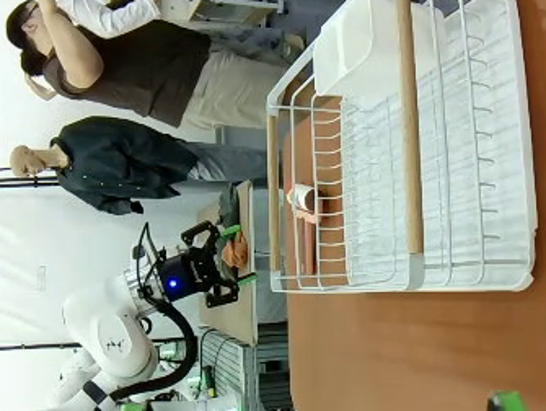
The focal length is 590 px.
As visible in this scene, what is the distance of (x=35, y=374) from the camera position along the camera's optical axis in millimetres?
2805

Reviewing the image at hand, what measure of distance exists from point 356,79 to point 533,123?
0.742 feet

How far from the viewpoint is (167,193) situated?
2.648 meters

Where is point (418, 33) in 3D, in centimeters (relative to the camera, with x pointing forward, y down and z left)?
(70.4, -21.8, -17.7)

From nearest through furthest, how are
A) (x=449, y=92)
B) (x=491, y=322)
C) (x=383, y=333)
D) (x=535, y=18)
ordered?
(x=535, y=18)
(x=491, y=322)
(x=449, y=92)
(x=383, y=333)

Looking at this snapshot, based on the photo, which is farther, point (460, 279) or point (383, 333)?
point (383, 333)

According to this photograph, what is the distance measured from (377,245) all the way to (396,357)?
0.578 feet

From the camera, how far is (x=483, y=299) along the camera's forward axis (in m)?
0.630

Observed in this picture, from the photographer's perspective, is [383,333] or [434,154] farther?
[383,333]

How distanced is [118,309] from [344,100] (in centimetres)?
52.9

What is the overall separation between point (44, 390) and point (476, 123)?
2796mm

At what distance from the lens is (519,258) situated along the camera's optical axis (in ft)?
1.810

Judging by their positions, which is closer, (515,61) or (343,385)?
(515,61)

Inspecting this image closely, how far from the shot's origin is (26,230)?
2.902 meters

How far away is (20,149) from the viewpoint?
250.5 centimetres

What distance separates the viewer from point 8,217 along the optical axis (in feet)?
9.447

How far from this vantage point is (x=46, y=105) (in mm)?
3034

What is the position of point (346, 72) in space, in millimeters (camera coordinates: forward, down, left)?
(666, -154, -82)

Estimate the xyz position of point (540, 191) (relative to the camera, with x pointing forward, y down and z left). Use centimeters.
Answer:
(54.1, -1.8, -26.2)

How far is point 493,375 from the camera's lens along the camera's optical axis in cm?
60.1

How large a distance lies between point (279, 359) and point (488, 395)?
4.693 ft

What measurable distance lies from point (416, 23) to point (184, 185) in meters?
2.121

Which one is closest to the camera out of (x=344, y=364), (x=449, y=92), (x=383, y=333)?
(x=449, y=92)
